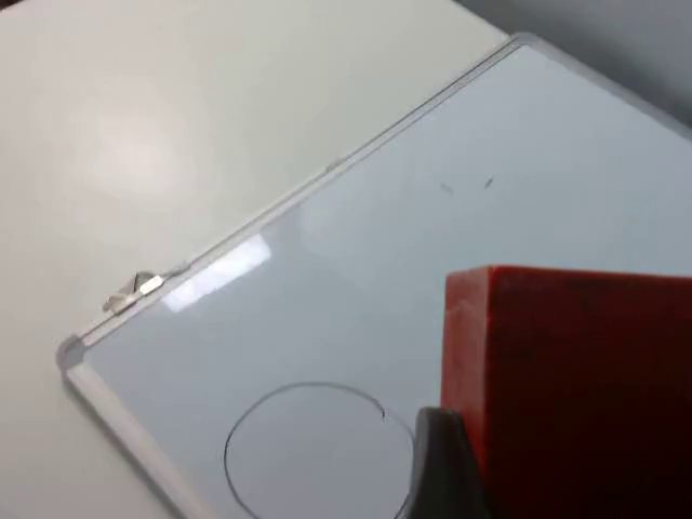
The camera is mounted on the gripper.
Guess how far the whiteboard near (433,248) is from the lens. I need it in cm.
57.2 centimeters.

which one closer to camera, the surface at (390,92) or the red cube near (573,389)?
The red cube near (573,389).

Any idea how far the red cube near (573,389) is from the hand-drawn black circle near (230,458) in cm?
40.1 centimeters.

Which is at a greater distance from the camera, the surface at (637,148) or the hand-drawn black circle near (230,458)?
The surface at (637,148).

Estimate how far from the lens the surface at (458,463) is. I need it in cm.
9.5 centimeters.

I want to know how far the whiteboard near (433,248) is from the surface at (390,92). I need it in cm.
21.2 centimeters.

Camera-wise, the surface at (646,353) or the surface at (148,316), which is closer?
The surface at (646,353).

